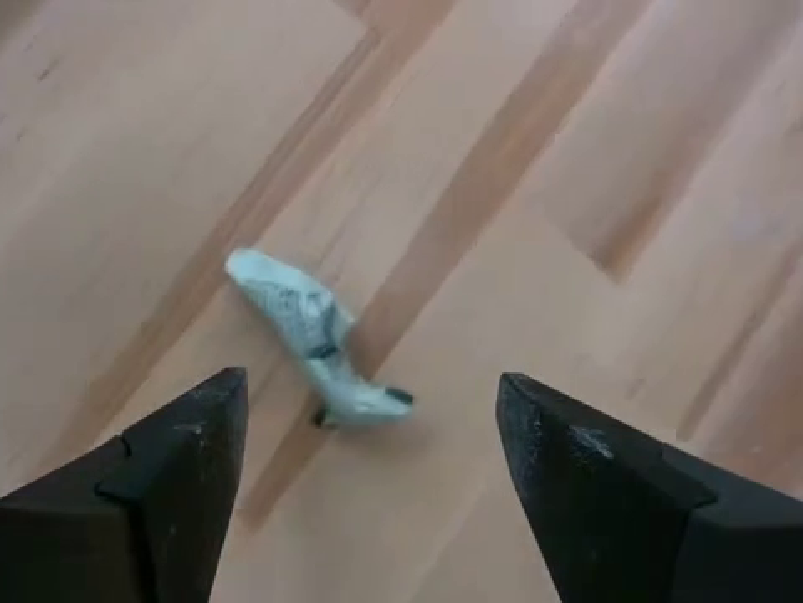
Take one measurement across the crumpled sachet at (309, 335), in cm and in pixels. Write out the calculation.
True size ≈ 5.5 cm
Endpoints: (245, 248), (375, 425)
Size in pixels = √((375 − 245)² + (425 − 248)²) = 220 px
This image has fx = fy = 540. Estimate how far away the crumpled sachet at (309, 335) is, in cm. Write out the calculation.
Depth = focal length × true size ÷ size in pixels = 540 × 5.5 ÷ 220 = 13.5 cm
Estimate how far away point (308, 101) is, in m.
0.143
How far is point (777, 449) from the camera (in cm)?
17.4
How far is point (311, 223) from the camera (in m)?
0.142
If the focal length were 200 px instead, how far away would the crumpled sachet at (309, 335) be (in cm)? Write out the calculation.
Depth = focal length × true size ÷ size in pixels = 200 × 5.5 ÷ 220 = 5.0 cm
